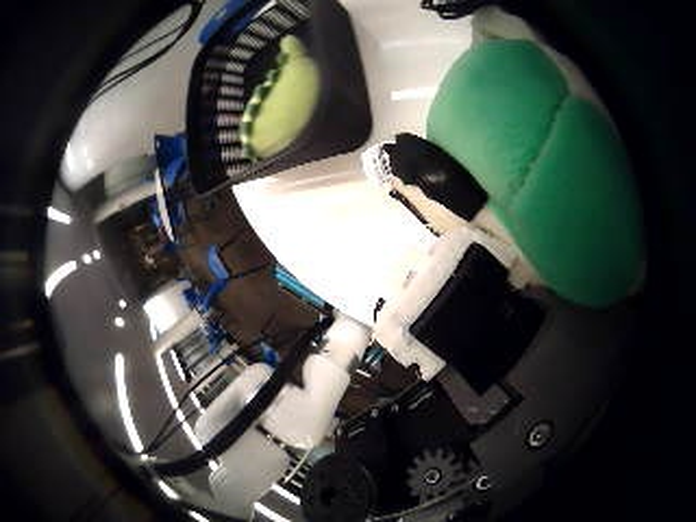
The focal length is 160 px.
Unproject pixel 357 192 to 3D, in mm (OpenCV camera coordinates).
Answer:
(20, -95, 229)

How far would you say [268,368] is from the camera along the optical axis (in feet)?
0.839

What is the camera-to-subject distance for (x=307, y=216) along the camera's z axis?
290 millimetres

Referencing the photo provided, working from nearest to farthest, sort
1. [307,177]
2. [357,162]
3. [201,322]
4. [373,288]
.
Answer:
[357,162] → [307,177] → [373,288] → [201,322]

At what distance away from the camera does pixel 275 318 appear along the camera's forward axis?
2452mm

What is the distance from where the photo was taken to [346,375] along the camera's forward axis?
265 millimetres

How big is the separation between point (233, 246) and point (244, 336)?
3475mm

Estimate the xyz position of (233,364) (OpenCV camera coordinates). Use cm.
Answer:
(-413.1, 399.3, 468.0)

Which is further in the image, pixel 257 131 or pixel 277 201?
pixel 277 201

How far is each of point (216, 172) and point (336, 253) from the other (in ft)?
0.926

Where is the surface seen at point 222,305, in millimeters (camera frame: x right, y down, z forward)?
(-3491, 1381, 3941)

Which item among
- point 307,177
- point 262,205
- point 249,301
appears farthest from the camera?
point 249,301

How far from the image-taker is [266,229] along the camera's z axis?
14.19 inches

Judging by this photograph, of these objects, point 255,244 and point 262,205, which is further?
point 255,244

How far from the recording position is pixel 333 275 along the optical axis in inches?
12.65

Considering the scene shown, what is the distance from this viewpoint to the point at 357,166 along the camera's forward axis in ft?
0.697

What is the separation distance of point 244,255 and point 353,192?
2325 millimetres

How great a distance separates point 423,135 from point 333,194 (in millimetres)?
152

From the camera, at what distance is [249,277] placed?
226.9cm

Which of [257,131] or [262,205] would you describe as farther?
[262,205]

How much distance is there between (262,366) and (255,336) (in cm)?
423.3

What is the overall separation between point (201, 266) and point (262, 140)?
520.7 cm

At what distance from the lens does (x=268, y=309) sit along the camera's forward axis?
2.416m
